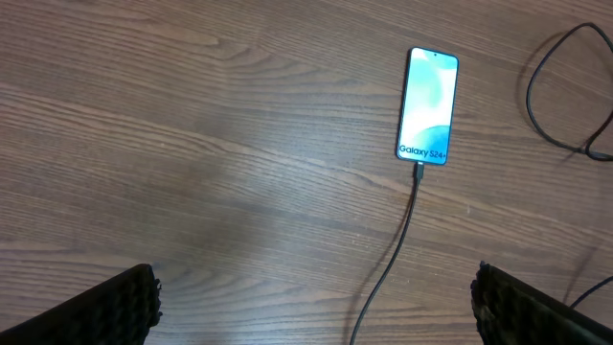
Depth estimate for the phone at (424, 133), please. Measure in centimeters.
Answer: approx. 42.8 centimeters
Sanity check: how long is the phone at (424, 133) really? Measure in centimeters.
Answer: approx. 15.6 centimeters
